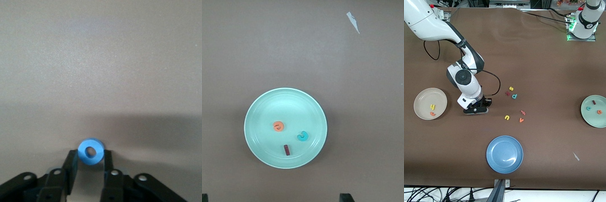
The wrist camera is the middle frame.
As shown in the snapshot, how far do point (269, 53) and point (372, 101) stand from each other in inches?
10.71

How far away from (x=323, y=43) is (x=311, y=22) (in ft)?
0.180

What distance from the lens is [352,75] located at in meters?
0.540

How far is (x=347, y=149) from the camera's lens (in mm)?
559

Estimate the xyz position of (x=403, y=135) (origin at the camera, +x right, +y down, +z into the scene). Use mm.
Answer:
(248, 87, 561)

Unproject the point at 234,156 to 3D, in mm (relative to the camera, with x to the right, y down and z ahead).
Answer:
(-174, 142, 550)

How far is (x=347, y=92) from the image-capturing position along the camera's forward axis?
54.4 centimetres

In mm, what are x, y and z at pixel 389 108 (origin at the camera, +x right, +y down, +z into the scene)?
(211, 19, 552)

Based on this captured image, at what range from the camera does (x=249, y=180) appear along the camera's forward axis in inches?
21.98

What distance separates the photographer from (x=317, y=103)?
1.704 ft

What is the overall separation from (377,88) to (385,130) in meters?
0.106

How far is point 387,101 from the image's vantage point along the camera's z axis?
1.804 ft

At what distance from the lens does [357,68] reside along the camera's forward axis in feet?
1.769

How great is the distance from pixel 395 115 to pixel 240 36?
1.372 feet

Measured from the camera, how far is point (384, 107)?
0.551 meters

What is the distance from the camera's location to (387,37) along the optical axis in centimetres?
53.4

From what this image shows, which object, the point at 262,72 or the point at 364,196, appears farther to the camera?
the point at 364,196

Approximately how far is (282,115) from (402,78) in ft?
0.984

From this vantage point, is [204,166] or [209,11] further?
[204,166]

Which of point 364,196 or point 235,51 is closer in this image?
point 235,51

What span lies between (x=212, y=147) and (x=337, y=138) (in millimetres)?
320
